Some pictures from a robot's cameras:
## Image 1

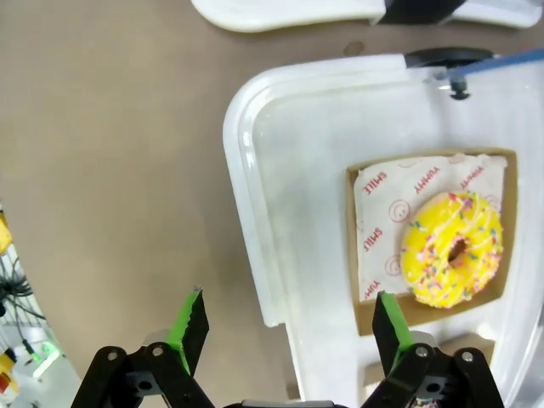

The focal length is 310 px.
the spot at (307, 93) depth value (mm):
197
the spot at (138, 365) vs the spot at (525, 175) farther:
spot at (525, 175)
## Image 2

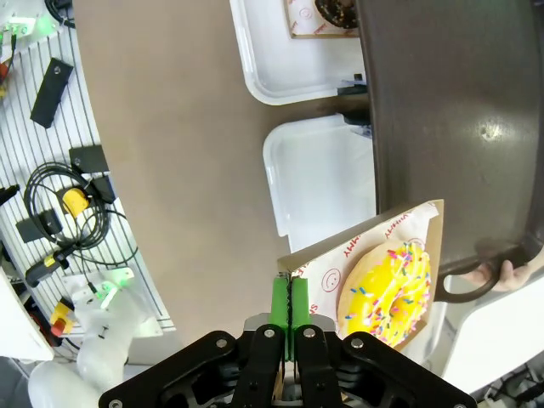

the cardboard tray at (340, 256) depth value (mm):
170
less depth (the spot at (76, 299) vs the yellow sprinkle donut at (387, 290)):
yellow sprinkle donut at (387, 290)
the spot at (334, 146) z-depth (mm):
468
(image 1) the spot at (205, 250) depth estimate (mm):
240
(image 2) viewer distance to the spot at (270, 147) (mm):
444
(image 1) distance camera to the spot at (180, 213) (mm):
232
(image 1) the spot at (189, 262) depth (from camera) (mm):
243
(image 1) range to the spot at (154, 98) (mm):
207
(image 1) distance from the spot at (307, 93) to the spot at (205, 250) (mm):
141
